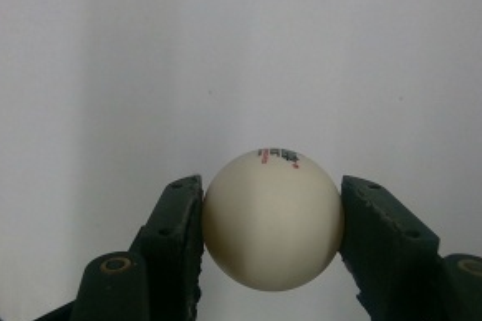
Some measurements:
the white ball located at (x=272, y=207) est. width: 3.3 centimetres
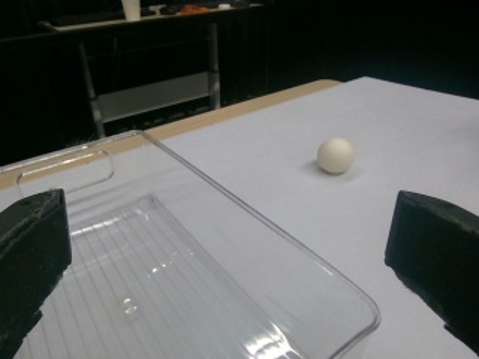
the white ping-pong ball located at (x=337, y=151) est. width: 4.0 centimetres
